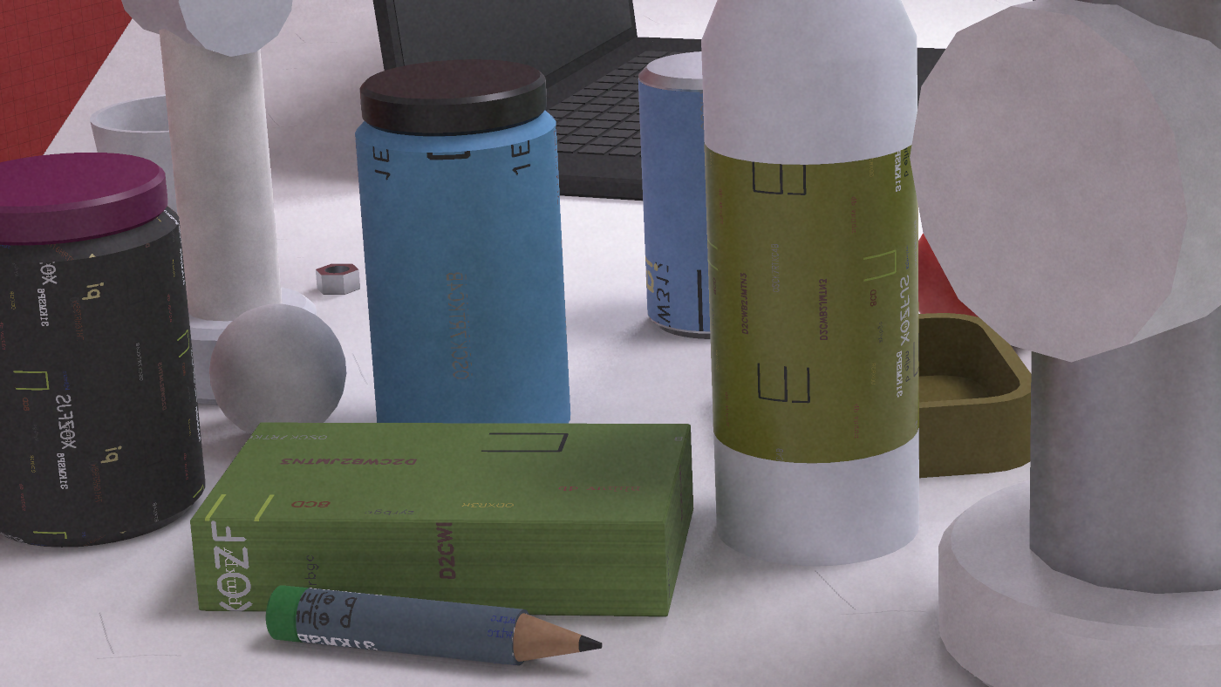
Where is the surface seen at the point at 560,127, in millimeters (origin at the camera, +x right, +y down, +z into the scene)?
(-30, -128, 1523)

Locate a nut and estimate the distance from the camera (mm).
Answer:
[337, 279], 1266 mm

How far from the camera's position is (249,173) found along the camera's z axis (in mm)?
1105

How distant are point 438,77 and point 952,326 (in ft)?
0.814

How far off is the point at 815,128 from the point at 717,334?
0.301 ft

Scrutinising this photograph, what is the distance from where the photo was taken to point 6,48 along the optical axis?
4.232 meters

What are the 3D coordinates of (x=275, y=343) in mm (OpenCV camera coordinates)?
(-137, 0, 1047)

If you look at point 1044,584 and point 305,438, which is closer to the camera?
point 1044,584

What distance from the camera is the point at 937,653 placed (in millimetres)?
857

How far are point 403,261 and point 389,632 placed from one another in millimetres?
198

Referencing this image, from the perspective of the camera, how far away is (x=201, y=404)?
1.123 meters

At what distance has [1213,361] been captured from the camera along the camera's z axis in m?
0.786

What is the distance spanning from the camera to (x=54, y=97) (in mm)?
4336

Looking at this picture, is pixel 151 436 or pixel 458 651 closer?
pixel 458 651

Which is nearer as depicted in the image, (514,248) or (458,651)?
(458,651)

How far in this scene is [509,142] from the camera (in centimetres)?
100.1

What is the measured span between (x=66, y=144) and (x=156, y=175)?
649 millimetres

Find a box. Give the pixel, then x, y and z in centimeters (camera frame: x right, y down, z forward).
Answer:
[452, 515], at (-5.5, 6.0, 89.5)

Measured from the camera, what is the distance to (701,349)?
1.166m
